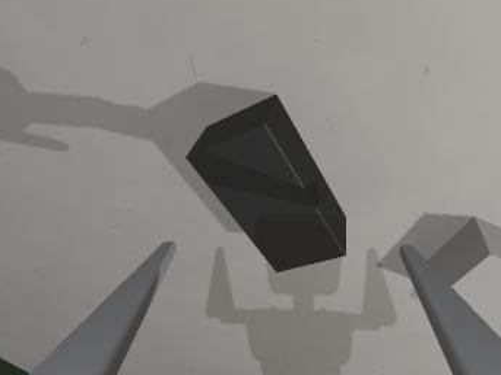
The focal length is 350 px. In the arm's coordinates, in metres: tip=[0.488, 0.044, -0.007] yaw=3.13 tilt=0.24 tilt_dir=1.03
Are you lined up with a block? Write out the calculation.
Block: at (272, 186)
Spot straight below the gripper: (295, 205)
Error right in the image ≈ -0.010 m
Error up in the image ≈ 0.010 m
Image right, in the arm's axes = (cos(yaw), sin(yaw)) = (cos(3.13), sin(3.13)) = (-1.000, 0.012)
Image up, in the arm's axes = (-sin(yaw), cos(yaw)) = (-0.012, -1.000)
Move = error right * image right + error up * image up = -0.010 * (-1.000, 0.012) + 0.010 * (-0.012, -1.000) = (0.010, -0.010) m
Target = tip + move = (0.488, 0.044) + (0.010, -0.010) = (0.498, 0.034) m
Length of the move = sqrt(0.010^2 + (-0.010)^2) = 0.014 m
Lined up (within 0.02 m)? 0.014 < 0.02, so yes
